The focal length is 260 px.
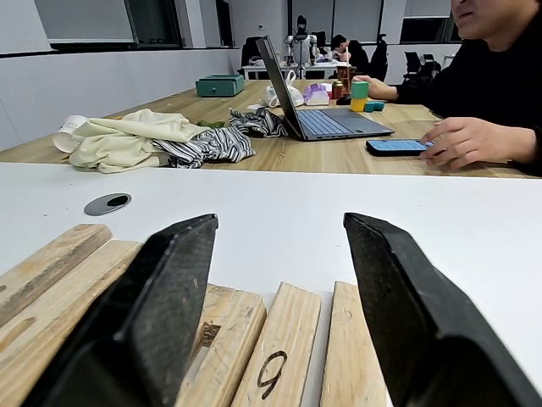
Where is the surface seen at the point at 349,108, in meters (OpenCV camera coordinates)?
(0.260, -0.372, 0.933)

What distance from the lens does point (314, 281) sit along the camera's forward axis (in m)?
0.243

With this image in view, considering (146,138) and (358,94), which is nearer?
(146,138)

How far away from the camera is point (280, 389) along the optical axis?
0.145m

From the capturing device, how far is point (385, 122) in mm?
789

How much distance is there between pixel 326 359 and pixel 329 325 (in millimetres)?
26

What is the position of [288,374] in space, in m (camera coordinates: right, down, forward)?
(0.006, 0.096, 0.151)

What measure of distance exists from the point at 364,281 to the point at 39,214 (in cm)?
46.0

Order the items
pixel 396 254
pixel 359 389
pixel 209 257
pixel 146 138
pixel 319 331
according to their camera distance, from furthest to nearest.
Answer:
1. pixel 146 138
2. pixel 319 331
3. pixel 359 389
4. pixel 209 257
5. pixel 396 254

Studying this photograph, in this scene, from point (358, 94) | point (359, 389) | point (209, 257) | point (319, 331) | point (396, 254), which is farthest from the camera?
point (358, 94)

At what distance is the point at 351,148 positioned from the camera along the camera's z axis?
23.31 inches

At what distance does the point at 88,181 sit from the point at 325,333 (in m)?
0.474

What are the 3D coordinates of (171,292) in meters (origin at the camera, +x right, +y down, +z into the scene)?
(-0.026, 0.020, 0.064)

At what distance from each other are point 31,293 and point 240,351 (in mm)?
189

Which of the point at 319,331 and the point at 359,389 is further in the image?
the point at 319,331

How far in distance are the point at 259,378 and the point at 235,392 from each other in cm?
1.5

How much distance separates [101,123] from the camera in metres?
0.465

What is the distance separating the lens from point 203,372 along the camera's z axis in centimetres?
15.1

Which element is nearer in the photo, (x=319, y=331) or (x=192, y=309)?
(x=192, y=309)

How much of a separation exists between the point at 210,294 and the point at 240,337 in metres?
0.047

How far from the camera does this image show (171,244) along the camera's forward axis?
6.7cm

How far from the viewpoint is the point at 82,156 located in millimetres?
459

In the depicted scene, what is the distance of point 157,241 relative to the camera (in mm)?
69
